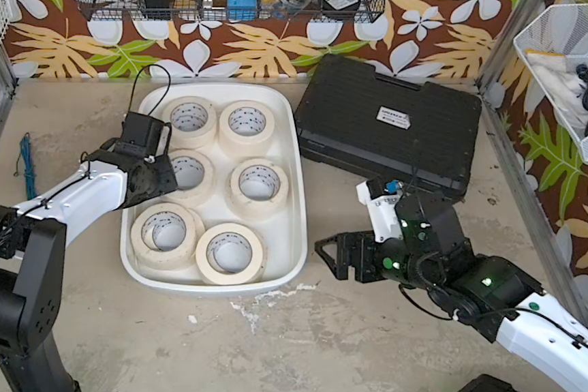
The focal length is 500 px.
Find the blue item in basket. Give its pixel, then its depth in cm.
(242, 5), 96.9 cm
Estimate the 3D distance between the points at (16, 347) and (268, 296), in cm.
50.0
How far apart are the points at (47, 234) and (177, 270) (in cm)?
45.4
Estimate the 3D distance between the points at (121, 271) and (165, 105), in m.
0.399
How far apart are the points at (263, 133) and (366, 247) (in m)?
0.401
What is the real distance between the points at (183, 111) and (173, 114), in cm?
3.6
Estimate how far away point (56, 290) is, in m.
0.509
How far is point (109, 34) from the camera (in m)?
1.182
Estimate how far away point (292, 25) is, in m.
1.156
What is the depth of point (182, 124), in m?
1.126
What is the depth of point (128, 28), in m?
1.158
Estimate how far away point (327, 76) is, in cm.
115.7
